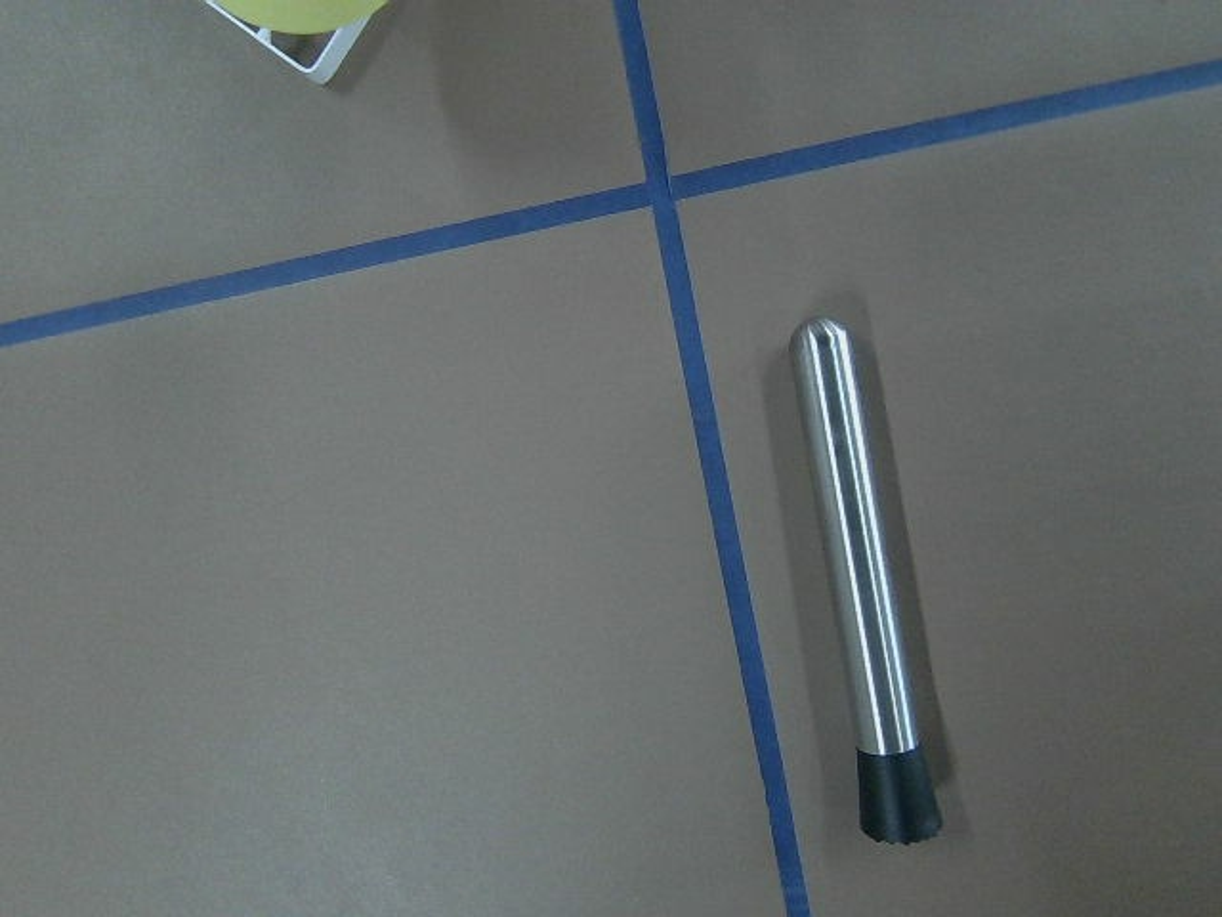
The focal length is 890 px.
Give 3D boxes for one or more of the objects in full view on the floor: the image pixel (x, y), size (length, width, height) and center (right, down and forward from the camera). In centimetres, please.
silver metal muddler: [896, 795]; [20.3, 2.7, 2.5]; [9.8, 4.8, 35.4] cm

